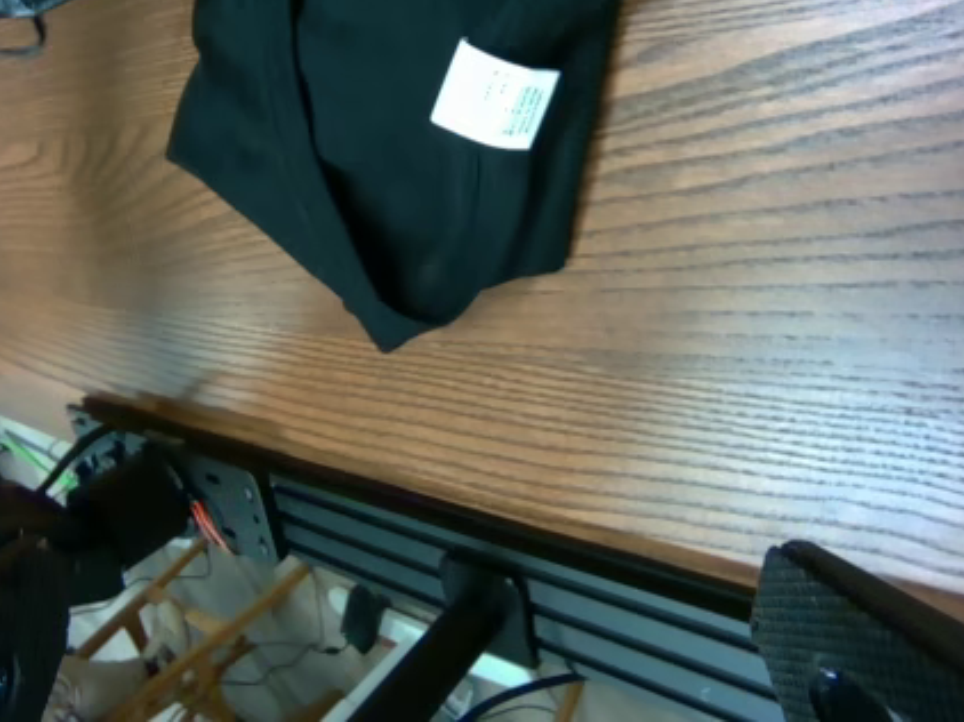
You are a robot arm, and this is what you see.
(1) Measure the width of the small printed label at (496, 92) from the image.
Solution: 3.5 centimetres, roughly.
